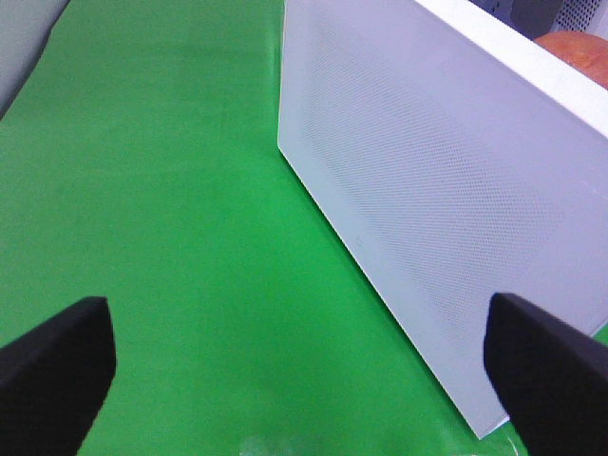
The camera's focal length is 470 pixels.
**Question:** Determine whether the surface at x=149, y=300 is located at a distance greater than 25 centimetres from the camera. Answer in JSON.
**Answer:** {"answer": true}

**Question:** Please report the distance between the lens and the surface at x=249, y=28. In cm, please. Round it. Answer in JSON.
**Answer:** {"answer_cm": 70}

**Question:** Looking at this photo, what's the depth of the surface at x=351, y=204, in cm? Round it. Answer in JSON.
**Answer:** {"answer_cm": 39}

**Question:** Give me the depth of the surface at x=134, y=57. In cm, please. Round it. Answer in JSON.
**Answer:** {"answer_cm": 63}

